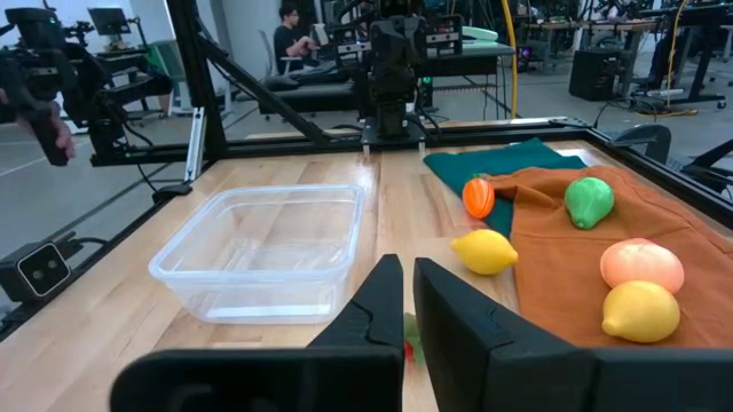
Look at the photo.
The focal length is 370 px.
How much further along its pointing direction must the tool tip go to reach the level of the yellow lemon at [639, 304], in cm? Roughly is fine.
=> 13 centimeters
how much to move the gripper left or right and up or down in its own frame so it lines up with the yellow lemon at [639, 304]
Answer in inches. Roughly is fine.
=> Right: 7 inches / down: 4 inches
